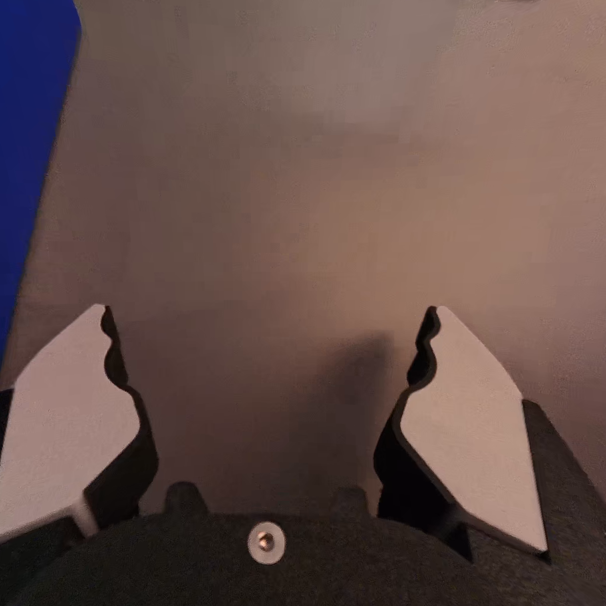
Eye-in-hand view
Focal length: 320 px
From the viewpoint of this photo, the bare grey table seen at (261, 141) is 17 centimetres away.
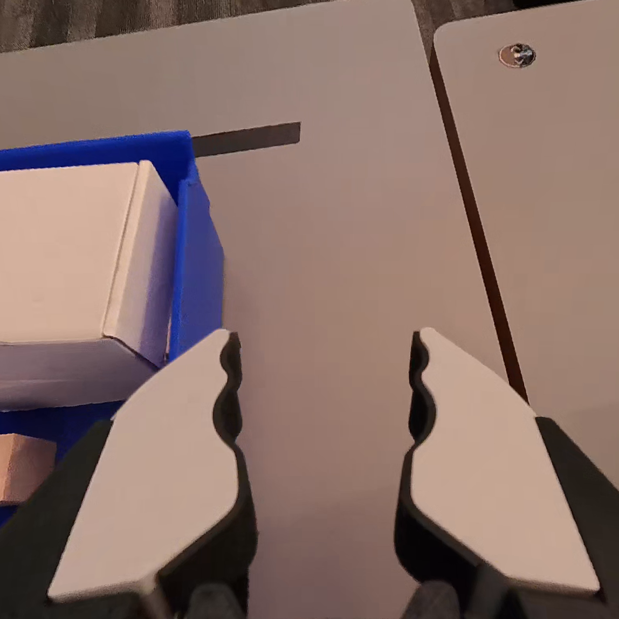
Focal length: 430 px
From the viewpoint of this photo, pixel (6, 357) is 23 centimetres away.
